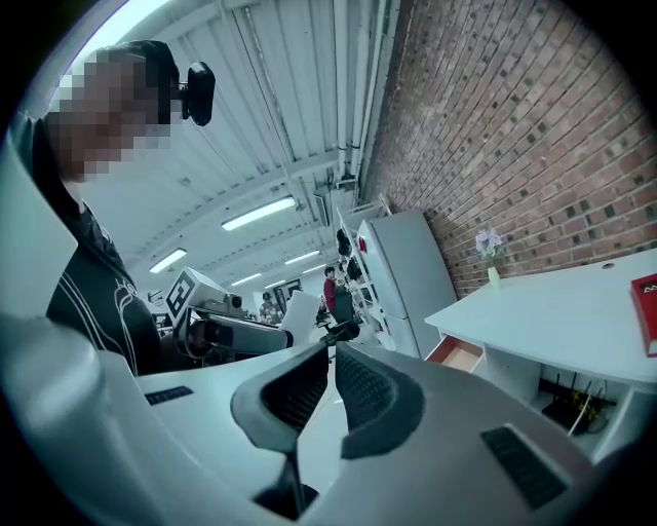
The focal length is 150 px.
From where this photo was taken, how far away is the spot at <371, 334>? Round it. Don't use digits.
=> Three hundred two centimetres.
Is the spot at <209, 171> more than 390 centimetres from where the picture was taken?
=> Nope.
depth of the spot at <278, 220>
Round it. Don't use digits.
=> Three hundred thirty-four centimetres.
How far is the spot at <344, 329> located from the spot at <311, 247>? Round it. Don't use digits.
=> Two hundred eighty-nine centimetres.
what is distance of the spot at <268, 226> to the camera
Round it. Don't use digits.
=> Three hundred forty-three centimetres.
